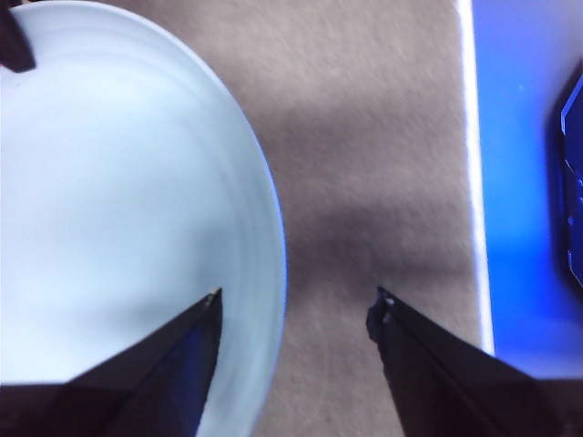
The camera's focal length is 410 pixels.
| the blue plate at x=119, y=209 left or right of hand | left |
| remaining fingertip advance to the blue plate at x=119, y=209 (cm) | 7.9 |
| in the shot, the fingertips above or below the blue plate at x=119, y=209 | below |
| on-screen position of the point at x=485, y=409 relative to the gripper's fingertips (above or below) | below |
